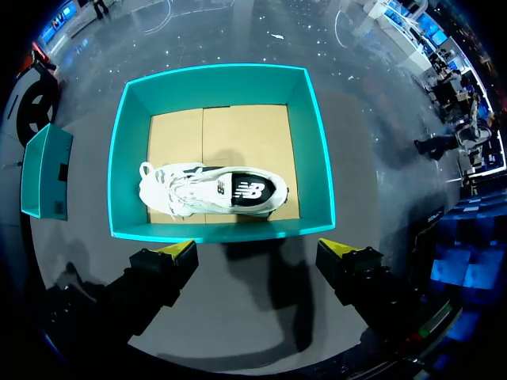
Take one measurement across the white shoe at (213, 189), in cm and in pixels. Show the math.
Physical span ~ 7.6 cm
Endpoints: (213, 167), (213, 214)
Apparent span = 214 - 167 = 47 px
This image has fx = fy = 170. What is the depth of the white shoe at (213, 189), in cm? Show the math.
Depth = focal length * physical span / apparent span = 170 * 7.6 / 47 = 27.5 cm
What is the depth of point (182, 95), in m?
0.31
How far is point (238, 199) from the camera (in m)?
0.31
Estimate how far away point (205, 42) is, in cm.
41.5
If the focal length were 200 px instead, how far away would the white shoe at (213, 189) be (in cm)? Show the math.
Depth = focal length * physical span / apparent span = 200 * 7.6 / 47 = 32.3 cm
